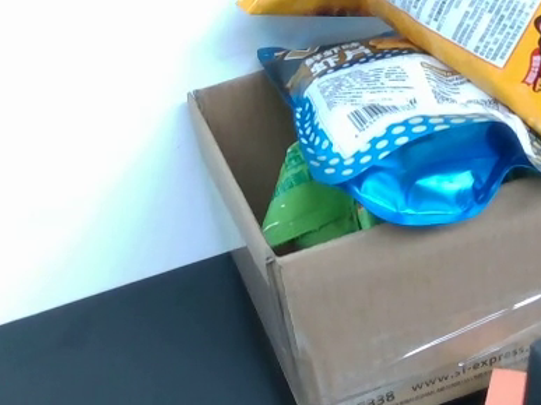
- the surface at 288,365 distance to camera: 50.4cm
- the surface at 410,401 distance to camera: 51.6cm
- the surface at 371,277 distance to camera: 44.4cm
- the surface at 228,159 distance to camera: 62.2cm
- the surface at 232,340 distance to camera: 61.2cm
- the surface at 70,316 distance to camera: 66.9cm
